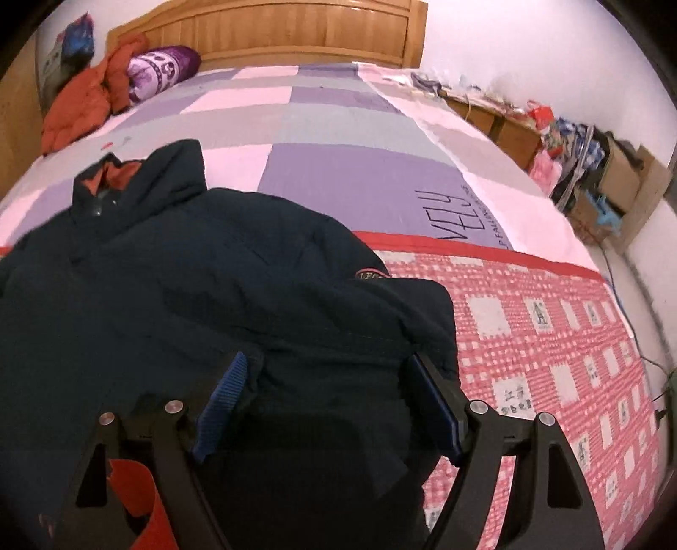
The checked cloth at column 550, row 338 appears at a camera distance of 19 centimeters.
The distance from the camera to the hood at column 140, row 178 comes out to 19 centimeters.
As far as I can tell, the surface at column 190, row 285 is 15 centimeters from the camera.
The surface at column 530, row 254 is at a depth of 27 centimeters.
